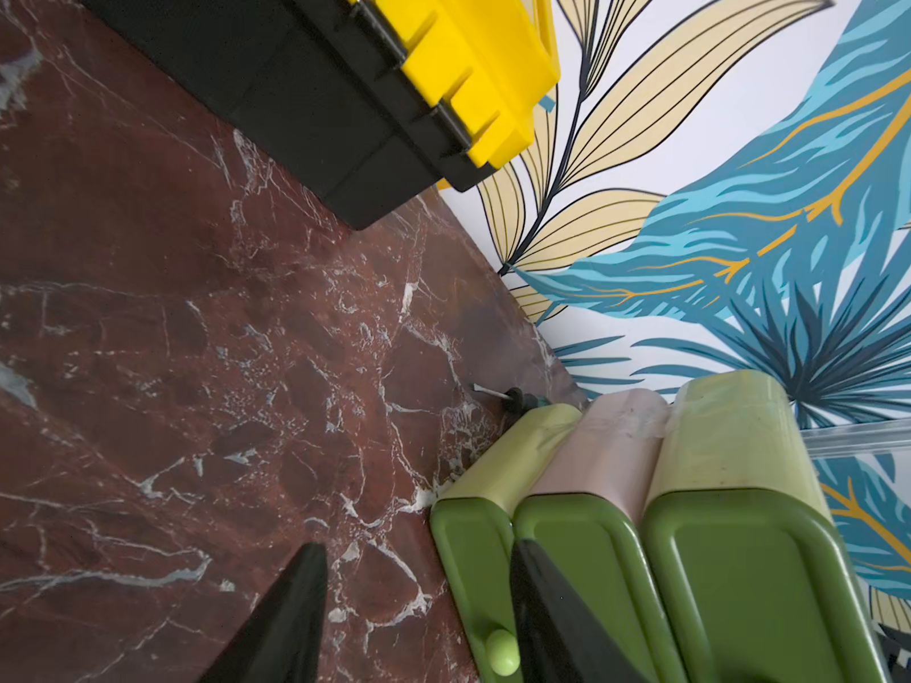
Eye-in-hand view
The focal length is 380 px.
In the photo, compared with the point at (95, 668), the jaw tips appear higher.
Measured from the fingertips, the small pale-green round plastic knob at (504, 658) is 9 inches away.
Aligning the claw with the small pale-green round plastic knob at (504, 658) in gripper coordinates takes 2 inches right and 8 inches down.
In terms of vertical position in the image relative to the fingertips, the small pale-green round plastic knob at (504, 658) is further down.
